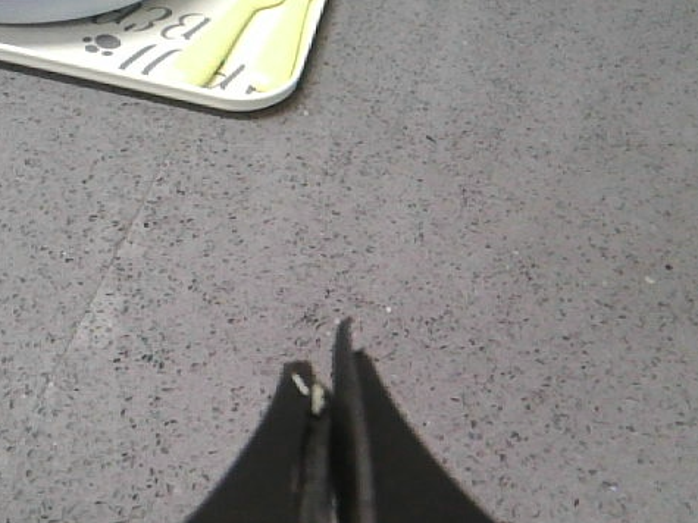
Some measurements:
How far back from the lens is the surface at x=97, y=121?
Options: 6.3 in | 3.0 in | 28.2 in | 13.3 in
13.3 in
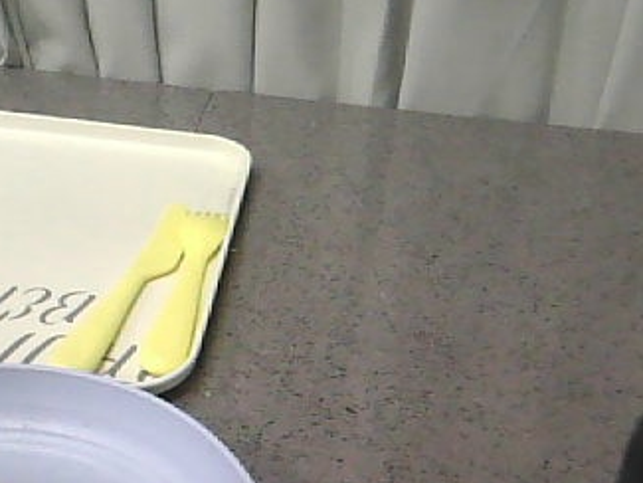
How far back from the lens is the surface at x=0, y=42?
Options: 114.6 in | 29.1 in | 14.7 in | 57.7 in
29.1 in
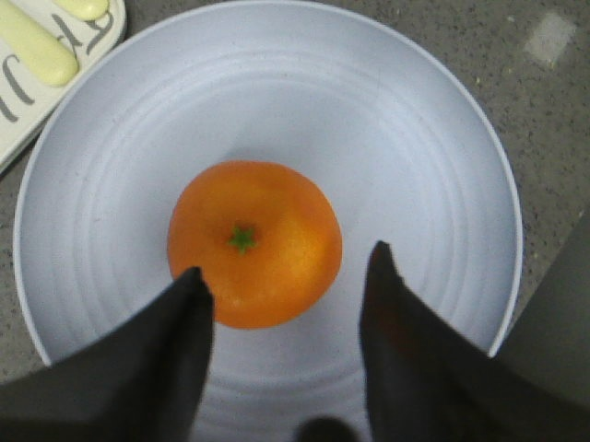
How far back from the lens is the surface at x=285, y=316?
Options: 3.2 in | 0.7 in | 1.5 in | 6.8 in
6.8 in
